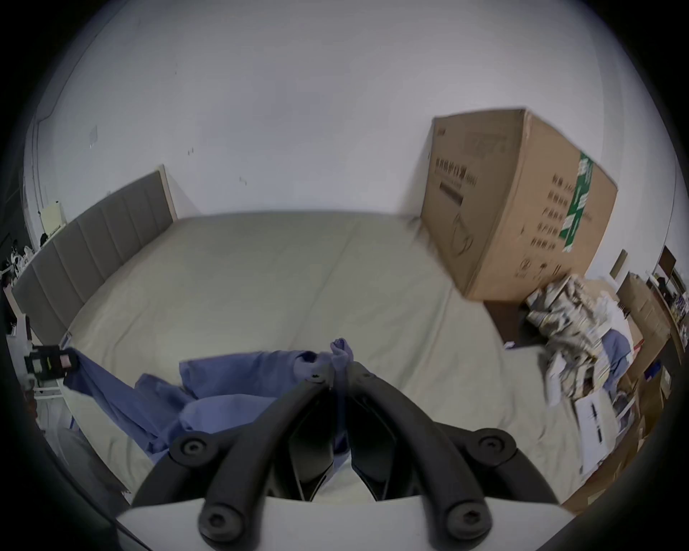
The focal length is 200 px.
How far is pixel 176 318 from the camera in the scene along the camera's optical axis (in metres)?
0.41

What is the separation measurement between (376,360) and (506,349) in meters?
0.33

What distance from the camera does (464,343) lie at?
39.4 centimetres

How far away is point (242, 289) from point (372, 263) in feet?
1.28

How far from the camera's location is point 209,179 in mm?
903

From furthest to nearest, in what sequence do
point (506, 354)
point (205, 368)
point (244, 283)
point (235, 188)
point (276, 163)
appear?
1. point (235, 188)
2. point (276, 163)
3. point (244, 283)
4. point (506, 354)
5. point (205, 368)

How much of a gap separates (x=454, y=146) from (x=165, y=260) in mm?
1186

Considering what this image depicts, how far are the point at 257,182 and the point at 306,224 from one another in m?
0.40

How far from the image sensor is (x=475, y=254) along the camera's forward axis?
46.6 centimetres

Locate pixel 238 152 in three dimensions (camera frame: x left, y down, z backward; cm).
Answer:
(53.9, -62.8, -82.6)

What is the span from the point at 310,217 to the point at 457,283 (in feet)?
2.23

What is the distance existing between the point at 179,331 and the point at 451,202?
35.52 inches

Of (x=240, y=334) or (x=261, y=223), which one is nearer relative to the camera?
(x=240, y=334)

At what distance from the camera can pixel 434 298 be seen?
0.51m

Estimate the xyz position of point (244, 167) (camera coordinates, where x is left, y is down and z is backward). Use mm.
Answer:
(514, -559, -875)

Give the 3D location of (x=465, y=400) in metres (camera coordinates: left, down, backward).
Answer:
(-0.228, 0.234, -0.293)

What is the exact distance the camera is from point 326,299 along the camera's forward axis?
498 millimetres

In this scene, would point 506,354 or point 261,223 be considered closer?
point 506,354

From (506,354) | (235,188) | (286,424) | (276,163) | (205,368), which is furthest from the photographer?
(235,188)

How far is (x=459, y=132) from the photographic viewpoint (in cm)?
49.7

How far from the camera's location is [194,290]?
50.2cm

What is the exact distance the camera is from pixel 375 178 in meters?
0.90

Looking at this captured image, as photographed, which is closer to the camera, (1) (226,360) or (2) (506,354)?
(1) (226,360)
